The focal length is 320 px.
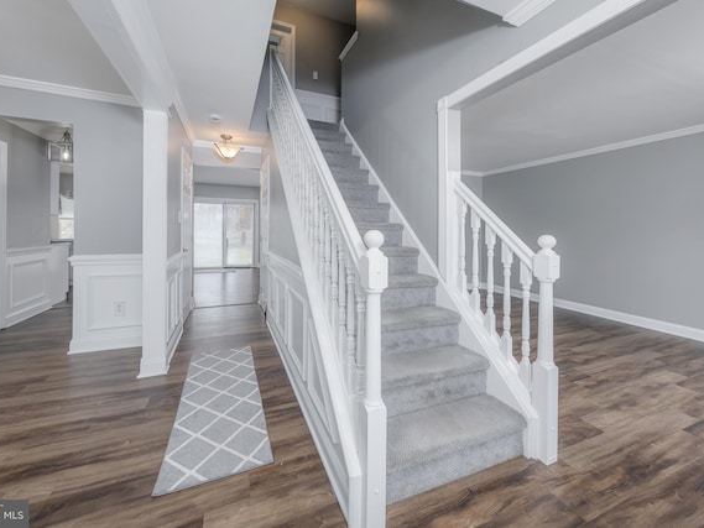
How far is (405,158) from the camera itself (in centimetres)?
271

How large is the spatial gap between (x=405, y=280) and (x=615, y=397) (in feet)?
5.49

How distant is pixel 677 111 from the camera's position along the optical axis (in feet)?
10.3

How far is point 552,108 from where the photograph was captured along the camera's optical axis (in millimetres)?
3078

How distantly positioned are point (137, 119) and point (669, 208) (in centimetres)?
588

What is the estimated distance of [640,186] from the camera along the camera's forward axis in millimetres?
4056

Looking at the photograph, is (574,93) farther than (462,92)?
Yes

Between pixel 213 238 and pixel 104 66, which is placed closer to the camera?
pixel 104 66

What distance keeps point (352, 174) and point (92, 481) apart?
2.91 metres

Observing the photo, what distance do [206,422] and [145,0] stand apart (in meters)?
2.42

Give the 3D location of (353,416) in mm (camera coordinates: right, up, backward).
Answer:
(2, -661, -1370)

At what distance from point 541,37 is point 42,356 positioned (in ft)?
14.2

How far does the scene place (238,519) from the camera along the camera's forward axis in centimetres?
124

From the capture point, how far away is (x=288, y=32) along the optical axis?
5050 mm

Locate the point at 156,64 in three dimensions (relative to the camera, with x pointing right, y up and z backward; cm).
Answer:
(-130, 132, -204)

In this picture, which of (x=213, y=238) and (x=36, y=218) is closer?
(x=36, y=218)

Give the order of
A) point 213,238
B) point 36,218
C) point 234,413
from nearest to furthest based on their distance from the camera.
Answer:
point 234,413
point 36,218
point 213,238

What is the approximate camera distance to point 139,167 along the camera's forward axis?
2.99 meters

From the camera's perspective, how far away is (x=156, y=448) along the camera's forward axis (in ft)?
5.35

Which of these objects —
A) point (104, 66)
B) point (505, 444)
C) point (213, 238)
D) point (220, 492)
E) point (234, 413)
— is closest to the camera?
point (220, 492)

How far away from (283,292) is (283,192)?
885mm

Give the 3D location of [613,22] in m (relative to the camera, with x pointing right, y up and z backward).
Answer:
(1.08, 1.00, -1.36)

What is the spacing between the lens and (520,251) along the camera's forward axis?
68.4 inches
